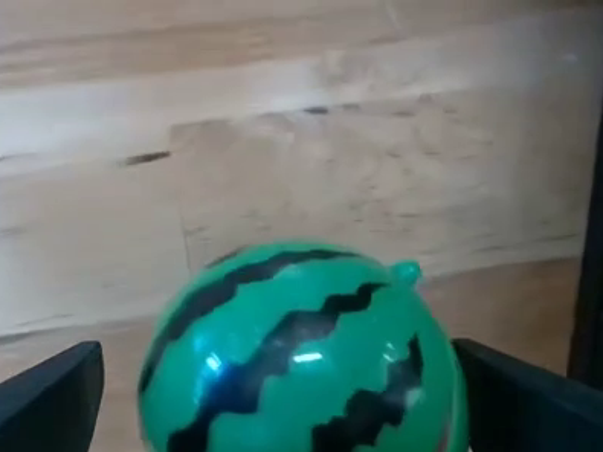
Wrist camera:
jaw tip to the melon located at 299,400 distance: 1.5 inches
